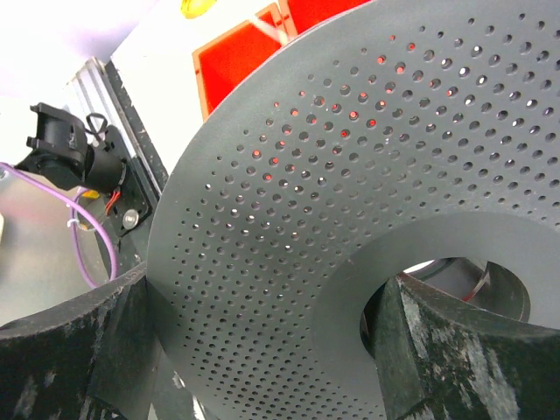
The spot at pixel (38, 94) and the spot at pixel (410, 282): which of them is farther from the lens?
spot at pixel (38, 94)
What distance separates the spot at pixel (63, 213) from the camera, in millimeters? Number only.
586
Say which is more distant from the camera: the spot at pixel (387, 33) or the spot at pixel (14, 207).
spot at pixel (14, 207)
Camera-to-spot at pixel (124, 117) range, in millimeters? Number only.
582
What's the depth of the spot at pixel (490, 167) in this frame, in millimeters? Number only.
82
